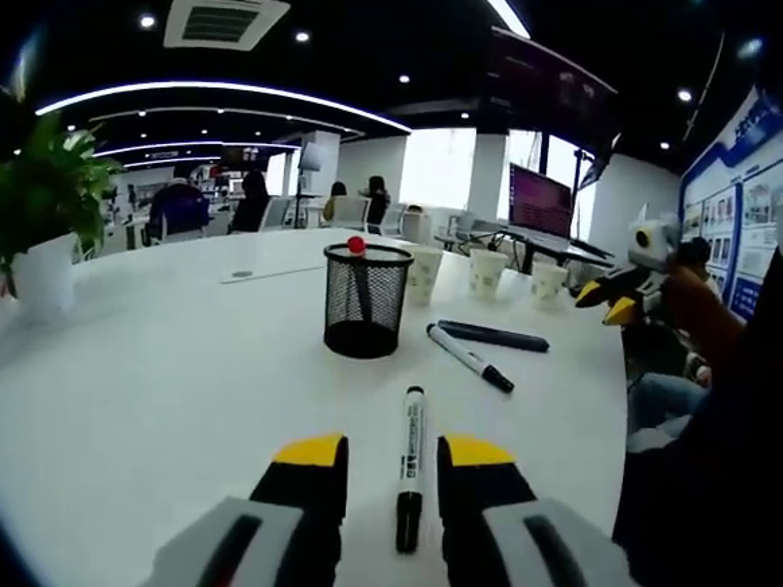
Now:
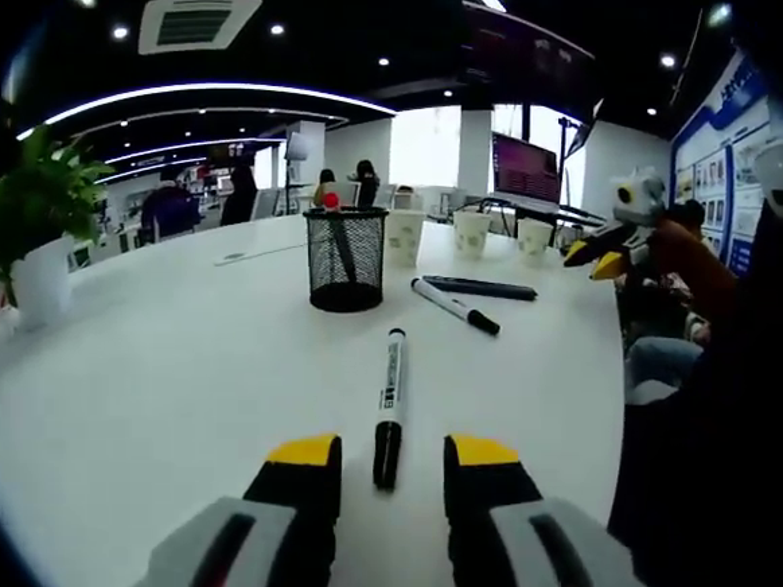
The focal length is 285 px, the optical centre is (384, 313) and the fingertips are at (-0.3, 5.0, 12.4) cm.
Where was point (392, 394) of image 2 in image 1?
[413, 462]
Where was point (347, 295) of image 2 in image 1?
[363, 337]
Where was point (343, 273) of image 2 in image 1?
[359, 311]
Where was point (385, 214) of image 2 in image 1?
[410, 262]
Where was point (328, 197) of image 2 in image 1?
[356, 242]
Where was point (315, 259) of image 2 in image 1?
[332, 296]
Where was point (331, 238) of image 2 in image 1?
[351, 280]
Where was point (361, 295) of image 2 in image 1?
[377, 339]
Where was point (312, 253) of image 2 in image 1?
[330, 290]
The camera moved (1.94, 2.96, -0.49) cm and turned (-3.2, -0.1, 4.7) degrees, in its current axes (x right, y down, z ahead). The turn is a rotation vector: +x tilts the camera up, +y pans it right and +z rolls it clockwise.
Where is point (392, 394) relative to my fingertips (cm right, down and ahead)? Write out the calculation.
Match in image 1: (413, 462)
Lens distortion: too large to triangulate
Depth ~ 16.0 cm
Right of the camera ~ 0.4 cm
Down from the camera ~ 4.7 cm
From the fingertips = (right, down, depth) - fingertips = (0.4, 4.7, 16.0) - (-0.3, 5.0, 12.4) = (0.7, -0.3, 3.6) cm
Between the fingers? no
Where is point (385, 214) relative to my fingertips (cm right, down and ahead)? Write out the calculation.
Match in image 1: (410, 262)
Lens distortion: too large to triangulate
Depth ~ 26.3 cm
Right of the camera ~ 0.1 cm
Down from the camera ~ -9.5 cm
From the fingertips = (right, down, depth) - fingertips = (0.1, -9.5, 26.3) - (-0.3, 5.0, 12.4) = (0.4, -14.5, 13.9) cm
Between the fingers? no
